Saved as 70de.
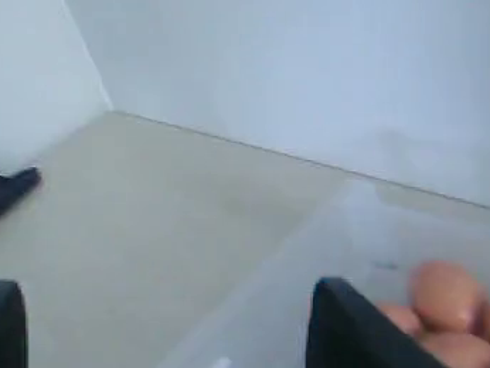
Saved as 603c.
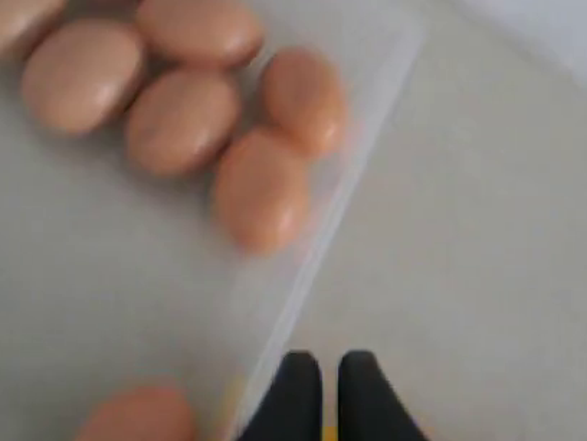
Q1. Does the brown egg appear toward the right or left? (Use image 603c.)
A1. Left

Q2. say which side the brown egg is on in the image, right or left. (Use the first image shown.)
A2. Right

